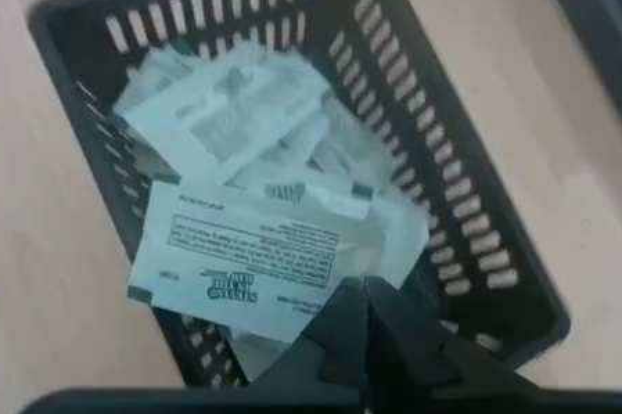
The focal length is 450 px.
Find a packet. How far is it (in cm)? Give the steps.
Location: (245, 262)
Opposite edges: (237, 329), (271, 200)
Apparent span = √((271 − 237)² + (329 − 200)²) = 133 px
Real span ≈ 3.8 cm
Depth = focal length × real span / apparent span = 450 × 3.8 / 133 = 12.9 cm
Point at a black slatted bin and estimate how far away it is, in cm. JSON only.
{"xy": [349, 25], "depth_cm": 17.4}
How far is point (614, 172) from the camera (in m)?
0.22
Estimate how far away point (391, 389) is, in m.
0.08
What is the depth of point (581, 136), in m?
0.22
